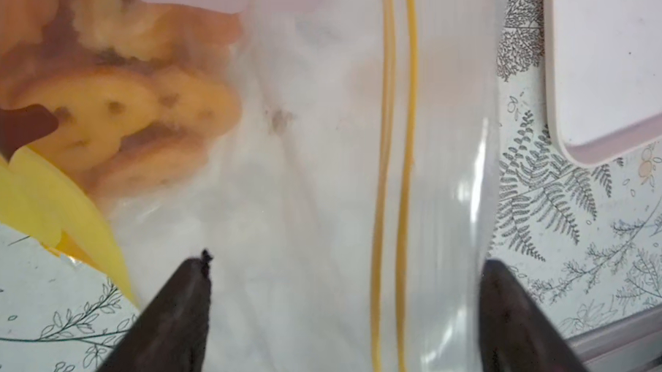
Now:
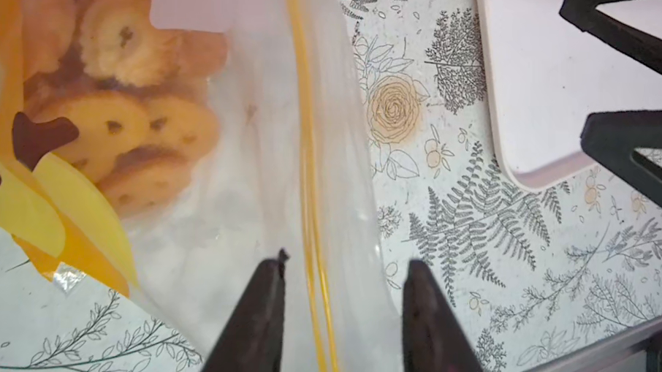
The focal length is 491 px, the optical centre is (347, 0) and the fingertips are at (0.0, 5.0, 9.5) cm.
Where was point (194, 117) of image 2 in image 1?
[210, 93]
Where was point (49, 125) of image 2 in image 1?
[22, 112]
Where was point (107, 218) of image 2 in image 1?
[89, 215]
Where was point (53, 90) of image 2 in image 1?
[41, 64]
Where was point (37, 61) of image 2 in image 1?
[14, 32]
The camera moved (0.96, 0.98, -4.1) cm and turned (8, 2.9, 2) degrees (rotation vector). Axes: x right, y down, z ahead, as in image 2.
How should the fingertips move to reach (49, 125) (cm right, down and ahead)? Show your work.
Same point in image 1: (22, 112)
Lens distortion: small
Corrected for the turn = (22, 112) rotated by (-8, -2.9, -2) degrees = (-26, 206)
Disparity in y = 206 − 125 = 81 px
Pixels from centre = 206 − 0 = 206 px
Depth = (focal length × move down − pixels from centre × move ahead) ÷ disparity = (491 × 0.98 − 206 × (-4.1)) ÷ 81 = (481.18 − (-844.6)) ÷ 81 = 1325.78 ÷ 81 = 16.4 cm
Right of the camera ≈ -10.0 cm
Down from the camera ≈ 3.9 cm
From the fingertips = (right, down, depth) − fingertips = (-10.0, 3.9, 16.4) − (0.0, 5.0, 9.5) = (-10.0, -1.1, 6.9) cm
Between the fingers? no
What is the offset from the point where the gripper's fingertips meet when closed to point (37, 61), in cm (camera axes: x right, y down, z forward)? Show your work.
Same point in image 1: (14, 32)
Lens distortion: small
Corrected for the turn = (14, 32) rotated by (-8, -2.9, -2) degrees = (-29, 117)
Disparity in x = -29 − 37 = -66 px
Pixels from centre = -29 − 347 = -376 px
Depth = (focal length × move right − pixels from centre × move ahead) ÷ disparity = (491 × 0.96 − (-376) × (-4.1)) ÷ (-66) = (471.36 − 1541.6) ÷ (-66) = -1070.24 ÷ (-66) = 16.2 cm
Right of the camera = (x − centre x) × depth ÷ focal length = (37 − 347) × 16.2 ÷ 491 = -10.2 cm
Down from the camera = (y − centre y) × depth ÷ focal length = (61 − 0) × 16.2 ÷ 491 = 2.0 cm
From the fingertips = (right, down, depth) − fingertips = (-10.2, 2.0, 16.2) − (0.0, 5.0, 9.5) = (-10.2, -3.0, 6.7) cm
Between the fingers? no
